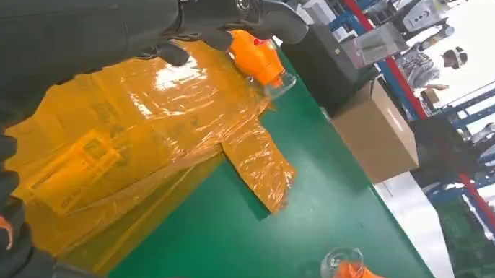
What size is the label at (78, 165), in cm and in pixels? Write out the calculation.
Actual span ≈ 7.8 cm
Edges: (44, 202), (105, 138)
Apparent span = sqrt((105 - 44)^2 + (202 - 138)^2) = 88 px
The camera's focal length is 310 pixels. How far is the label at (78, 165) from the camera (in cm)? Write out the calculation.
Distance = focal length * actual span / apparent span = 310 * 7.8 / 88 = 27.5 cm
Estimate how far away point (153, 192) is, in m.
0.311
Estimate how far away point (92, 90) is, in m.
0.311
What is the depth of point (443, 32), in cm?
290.1
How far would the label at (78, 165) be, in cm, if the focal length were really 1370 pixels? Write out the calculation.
Distance = focal length * actual span / apparent span = 1370 * 7.8 / 88 = 121.4 cm
